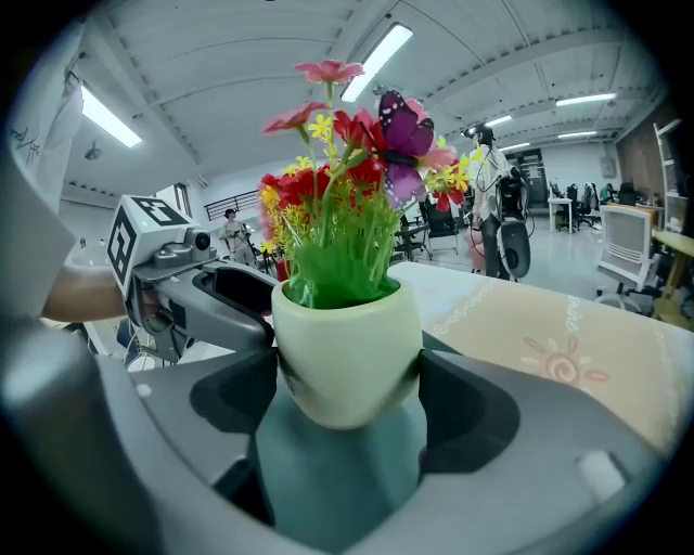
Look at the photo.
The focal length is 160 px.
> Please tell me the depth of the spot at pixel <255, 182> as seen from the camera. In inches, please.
249.5in
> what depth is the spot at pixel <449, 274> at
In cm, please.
34.9cm
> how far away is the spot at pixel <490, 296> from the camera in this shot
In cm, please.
22.7cm
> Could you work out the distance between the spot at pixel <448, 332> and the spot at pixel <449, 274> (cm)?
20.1cm
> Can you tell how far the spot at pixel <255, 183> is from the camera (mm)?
6359mm
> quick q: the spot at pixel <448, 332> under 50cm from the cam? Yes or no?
Yes
